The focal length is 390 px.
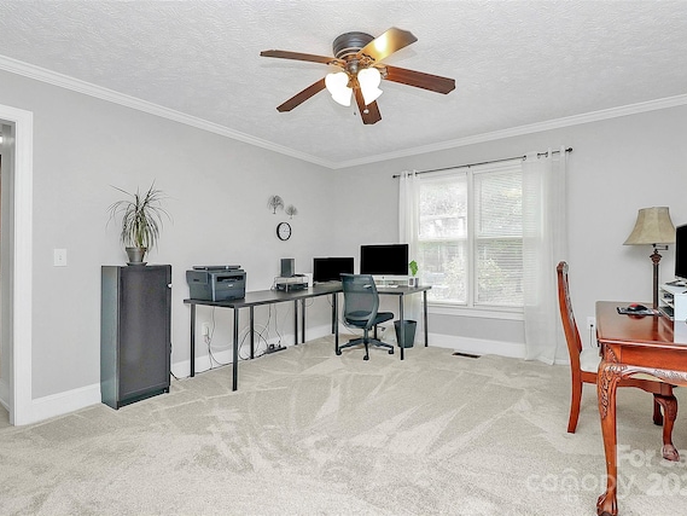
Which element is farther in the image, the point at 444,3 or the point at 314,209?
the point at 314,209

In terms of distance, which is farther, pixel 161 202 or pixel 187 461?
pixel 161 202

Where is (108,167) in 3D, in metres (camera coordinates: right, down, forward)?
(-1.87, -0.72, 3.15)

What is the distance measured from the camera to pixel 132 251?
3066 mm

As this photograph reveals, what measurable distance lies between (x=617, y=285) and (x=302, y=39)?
11.4 feet

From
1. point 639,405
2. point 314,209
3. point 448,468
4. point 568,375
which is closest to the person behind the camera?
point 448,468

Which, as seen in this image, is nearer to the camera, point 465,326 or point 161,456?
point 161,456

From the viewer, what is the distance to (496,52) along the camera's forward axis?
2541 mm

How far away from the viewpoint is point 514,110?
142 inches

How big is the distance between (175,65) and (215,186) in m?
1.42

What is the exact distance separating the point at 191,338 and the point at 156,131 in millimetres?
1894

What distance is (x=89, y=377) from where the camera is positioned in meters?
3.02

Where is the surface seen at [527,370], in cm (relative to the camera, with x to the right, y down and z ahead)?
(174, 106, 364)

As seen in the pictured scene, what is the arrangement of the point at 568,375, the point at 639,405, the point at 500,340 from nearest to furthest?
1. the point at 639,405
2. the point at 568,375
3. the point at 500,340

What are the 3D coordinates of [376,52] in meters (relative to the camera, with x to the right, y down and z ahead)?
(0.17, -1.09, 2.06)

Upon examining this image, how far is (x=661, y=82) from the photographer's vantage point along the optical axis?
2991mm

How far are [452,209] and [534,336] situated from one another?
1677 millimetres

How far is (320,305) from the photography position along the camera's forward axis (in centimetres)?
528

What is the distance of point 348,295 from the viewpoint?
430 cm

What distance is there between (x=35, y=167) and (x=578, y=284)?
467 centimetres

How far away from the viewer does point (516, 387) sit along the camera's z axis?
10.5 ft

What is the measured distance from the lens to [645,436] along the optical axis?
2278 millimetres

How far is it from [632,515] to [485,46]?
259 centimetres
